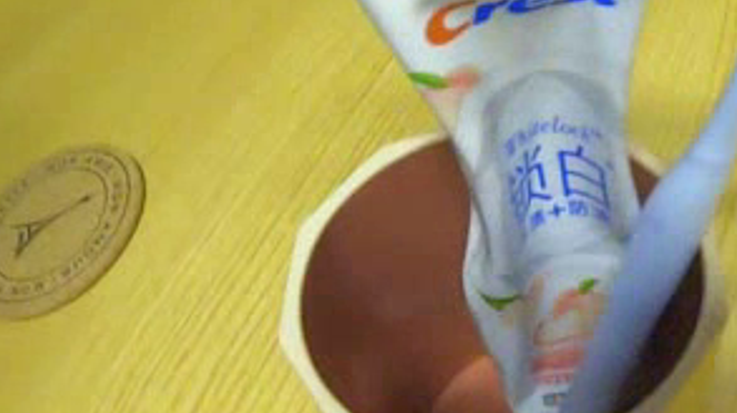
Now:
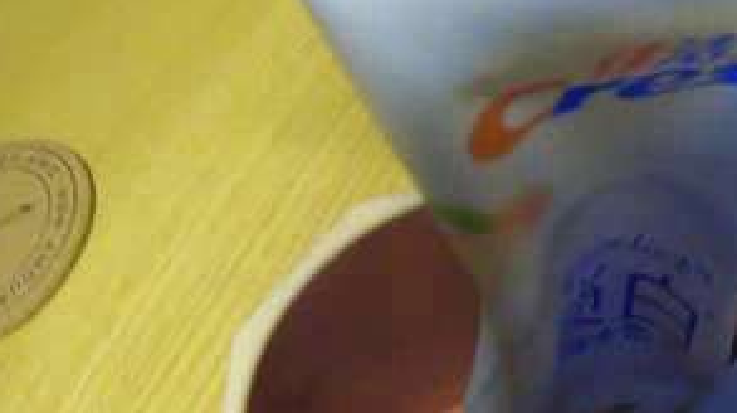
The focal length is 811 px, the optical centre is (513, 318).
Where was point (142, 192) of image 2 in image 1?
[187, 179]
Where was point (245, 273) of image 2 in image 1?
[277, 233]
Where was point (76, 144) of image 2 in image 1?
[128, 145]
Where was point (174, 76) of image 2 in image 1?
[212, 86]
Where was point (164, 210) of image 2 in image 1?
[207, 192]
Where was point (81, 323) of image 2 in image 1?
[137, 287]
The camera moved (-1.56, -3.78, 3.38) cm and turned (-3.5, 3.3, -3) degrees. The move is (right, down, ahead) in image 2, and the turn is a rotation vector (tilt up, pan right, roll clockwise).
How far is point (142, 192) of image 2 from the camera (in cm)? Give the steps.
Match in image 1: (187, 179)
Lens distortion: too large to triangulate
Depth by eye: about 24.9 cm
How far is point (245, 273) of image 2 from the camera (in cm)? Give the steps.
Match in image 1: (277, 233)
Lens distortion: too large to triangulate
Depth by eye: about 23.1 cm
